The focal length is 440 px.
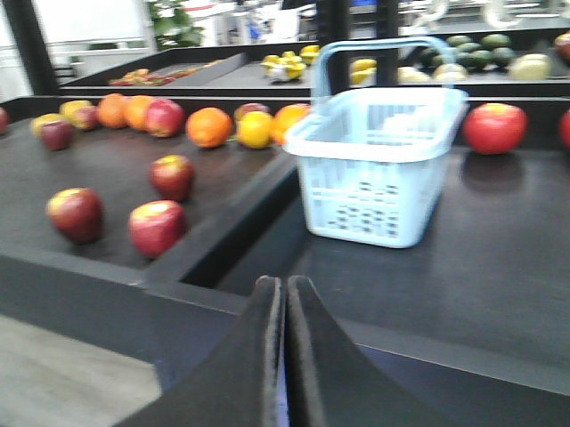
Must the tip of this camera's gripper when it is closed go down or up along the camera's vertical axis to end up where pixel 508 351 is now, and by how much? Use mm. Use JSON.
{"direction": "down", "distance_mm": 110}

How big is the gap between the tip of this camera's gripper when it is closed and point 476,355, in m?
0.265

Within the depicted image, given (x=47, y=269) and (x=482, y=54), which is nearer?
(x=47, y=269)

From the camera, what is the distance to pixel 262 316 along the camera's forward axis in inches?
3.68

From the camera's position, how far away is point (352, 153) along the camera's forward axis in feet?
1.675

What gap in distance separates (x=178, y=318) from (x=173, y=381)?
0.187 metres

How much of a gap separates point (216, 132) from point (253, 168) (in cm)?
16.8

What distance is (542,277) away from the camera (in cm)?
50.1

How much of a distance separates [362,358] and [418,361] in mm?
279

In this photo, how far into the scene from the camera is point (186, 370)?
0.470 meters

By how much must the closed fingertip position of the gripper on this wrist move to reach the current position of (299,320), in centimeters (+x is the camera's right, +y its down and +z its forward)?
(0.4, -0.5, -2.8)

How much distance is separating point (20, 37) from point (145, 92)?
0.463 meters

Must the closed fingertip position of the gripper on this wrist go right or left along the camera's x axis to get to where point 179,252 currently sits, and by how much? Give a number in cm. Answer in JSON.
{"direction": "left", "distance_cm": 11.9}

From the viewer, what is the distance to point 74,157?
43.02 inches

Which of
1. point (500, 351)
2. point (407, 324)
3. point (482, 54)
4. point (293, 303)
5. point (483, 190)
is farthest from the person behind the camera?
point (482, 54)

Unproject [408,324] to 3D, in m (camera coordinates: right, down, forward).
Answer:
(0.131, 0.128, 0.460)

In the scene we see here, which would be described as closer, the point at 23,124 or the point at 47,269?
the point at 47,269

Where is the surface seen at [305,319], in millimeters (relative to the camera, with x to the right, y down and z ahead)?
(5, 25, 92)

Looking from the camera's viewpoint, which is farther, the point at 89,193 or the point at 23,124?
the point at 23,124

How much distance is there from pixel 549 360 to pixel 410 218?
0.209m

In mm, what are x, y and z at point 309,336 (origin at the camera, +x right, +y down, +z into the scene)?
(5, 26, 86)

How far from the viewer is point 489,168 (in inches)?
30.26

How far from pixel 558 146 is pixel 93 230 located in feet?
2.713

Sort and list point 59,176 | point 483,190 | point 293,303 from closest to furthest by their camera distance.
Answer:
1. point 293,303
2. point 483,190
3. point 59,176

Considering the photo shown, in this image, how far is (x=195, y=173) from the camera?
2.956 ft

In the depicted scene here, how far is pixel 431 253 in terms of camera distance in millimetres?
564

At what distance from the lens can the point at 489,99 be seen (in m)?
0.893
